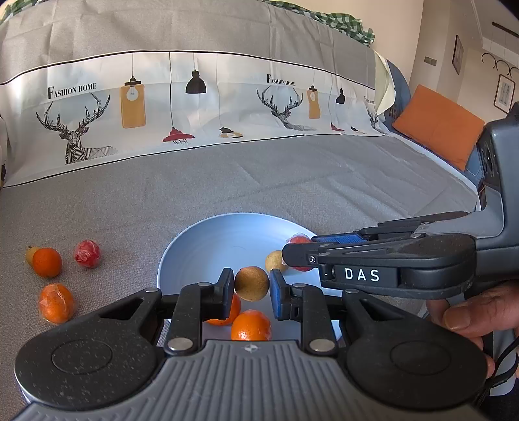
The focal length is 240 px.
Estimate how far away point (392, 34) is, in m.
1.059
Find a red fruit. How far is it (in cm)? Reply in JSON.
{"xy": [87, 253], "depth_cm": 21.4}
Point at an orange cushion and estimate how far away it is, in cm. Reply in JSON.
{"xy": [440, 124], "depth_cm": 99.2}
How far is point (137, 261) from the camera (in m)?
0.250
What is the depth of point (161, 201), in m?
0.348
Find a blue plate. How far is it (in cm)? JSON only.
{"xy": [235, 242], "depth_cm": 29.5}
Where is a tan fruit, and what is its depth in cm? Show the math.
Position in the image: (251, 281)
Opposite edges: (251, 266), (251, 301)
Apparent size = 301 - 266 = 35 px
Physical size ~ 2.2 cm
Distance = focal length * physical size / apparent size = 240 * 2.2 / 35 = 15.1 cm
